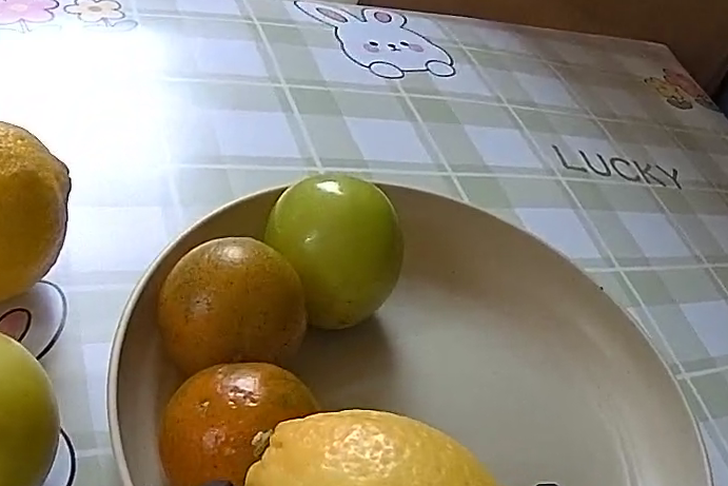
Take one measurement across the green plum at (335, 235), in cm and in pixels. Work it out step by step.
Real size ≈ 4.7 cm
Opposite edges: (304, 178), (376, 311)
Apparent size = √((376 − 304)² + (311 − 178)²) = 151 px
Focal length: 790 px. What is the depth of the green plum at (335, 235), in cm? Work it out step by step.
Distance = focal length × real size ÷ apparent size = 790 × 4.7 ÷ 151 = 24.6 cm
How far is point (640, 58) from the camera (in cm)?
55.7
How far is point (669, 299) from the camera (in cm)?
34.7
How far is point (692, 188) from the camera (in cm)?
43.0
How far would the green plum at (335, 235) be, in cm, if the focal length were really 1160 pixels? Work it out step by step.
Distance = focal length × real size ÷ apparent size = 1160 × 4.7 ÷ 151 = 36.1 cm
